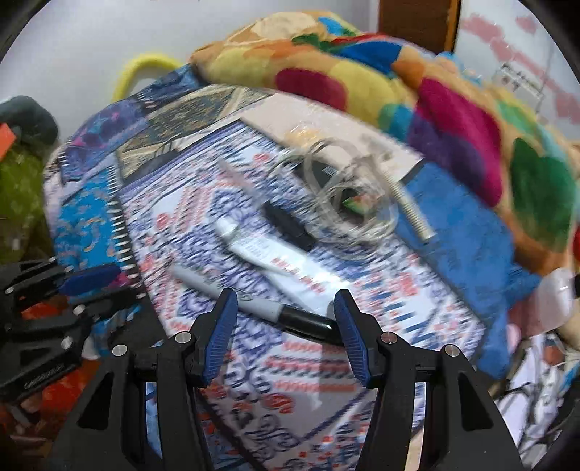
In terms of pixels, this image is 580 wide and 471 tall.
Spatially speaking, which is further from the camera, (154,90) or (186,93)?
(154,90)

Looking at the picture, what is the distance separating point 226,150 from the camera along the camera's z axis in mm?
213

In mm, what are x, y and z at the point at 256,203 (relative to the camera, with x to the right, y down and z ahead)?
(-21, -28, 172)

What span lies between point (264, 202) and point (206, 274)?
0.220 ft

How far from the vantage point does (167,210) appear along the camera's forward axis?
0.179m

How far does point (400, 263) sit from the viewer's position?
137mm

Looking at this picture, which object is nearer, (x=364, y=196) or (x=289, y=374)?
(x=289, y=374)

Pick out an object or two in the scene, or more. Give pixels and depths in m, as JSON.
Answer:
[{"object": "marker", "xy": [253, 302], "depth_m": 0.127}]

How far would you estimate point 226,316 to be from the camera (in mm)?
98

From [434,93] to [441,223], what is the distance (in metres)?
0.202

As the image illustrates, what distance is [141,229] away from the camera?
17.1 centimetres

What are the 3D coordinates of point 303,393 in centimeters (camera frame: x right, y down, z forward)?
(1.1, 8.6, 10.3)

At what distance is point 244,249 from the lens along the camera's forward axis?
142 millimetres

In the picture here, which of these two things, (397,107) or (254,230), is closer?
(254,230)

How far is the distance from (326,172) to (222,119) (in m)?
0.173

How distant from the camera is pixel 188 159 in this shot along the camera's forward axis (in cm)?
21.3

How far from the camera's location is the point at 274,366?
11.3 cm

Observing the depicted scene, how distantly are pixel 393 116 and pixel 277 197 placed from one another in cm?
20.7
